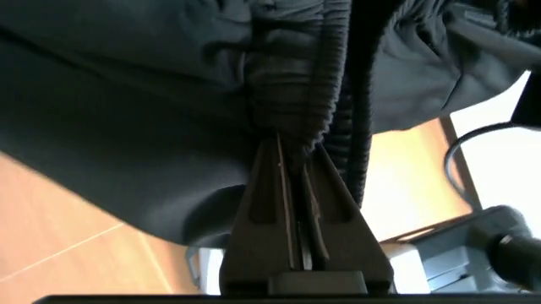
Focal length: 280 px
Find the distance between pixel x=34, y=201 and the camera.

about 44.3 in

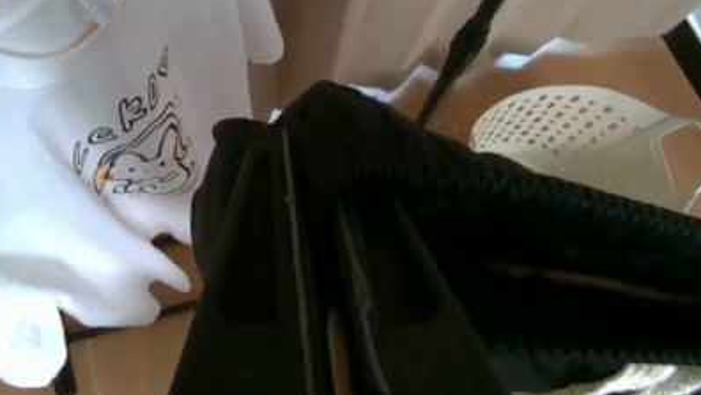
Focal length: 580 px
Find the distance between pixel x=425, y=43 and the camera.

about 48.3 in

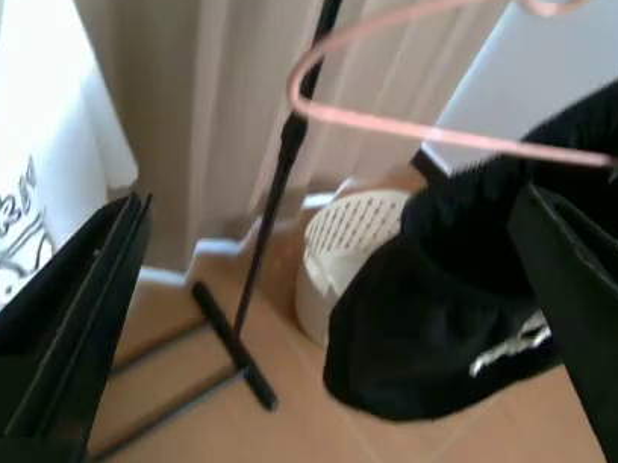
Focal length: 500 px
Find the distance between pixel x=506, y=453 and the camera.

about 51.2 in

